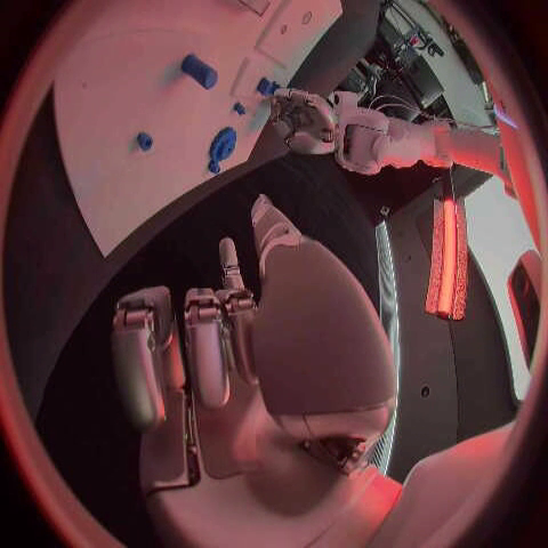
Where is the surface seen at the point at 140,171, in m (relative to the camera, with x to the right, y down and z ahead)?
(-0.155, -0.099, 0.132)

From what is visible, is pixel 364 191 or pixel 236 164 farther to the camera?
pixel 364 191

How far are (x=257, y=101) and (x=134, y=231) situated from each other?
290mm

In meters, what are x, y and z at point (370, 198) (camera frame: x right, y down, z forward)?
(1.728, -1.040, 2.176)

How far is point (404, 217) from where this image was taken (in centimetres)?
188.4

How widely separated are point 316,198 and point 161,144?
1523 mm

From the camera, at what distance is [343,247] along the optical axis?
1461 mm

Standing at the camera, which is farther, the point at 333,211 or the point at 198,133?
the point at 333,211

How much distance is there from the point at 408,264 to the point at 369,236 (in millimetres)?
680

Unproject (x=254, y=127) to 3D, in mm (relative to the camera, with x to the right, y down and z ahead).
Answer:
(-34, -265, 286)

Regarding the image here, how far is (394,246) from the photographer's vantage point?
1.881m

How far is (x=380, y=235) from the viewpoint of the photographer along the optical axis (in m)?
2.178

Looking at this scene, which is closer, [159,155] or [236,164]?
[159,155]

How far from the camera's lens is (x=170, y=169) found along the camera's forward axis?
180mm

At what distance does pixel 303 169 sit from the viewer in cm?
146.5

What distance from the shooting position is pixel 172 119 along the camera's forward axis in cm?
12.0

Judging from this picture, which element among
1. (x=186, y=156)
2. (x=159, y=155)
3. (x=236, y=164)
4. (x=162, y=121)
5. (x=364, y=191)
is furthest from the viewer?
(x=364, y=191)

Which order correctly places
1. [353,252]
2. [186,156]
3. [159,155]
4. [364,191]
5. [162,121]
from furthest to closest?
[364,191] → [353,252] → [186,156] → [159,155] → [162,121]

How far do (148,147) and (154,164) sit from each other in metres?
0.053

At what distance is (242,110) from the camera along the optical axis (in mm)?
195

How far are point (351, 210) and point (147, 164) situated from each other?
88.68 inches

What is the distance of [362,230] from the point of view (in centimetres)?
193.4

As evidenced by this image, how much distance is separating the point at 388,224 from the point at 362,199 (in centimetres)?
59.4
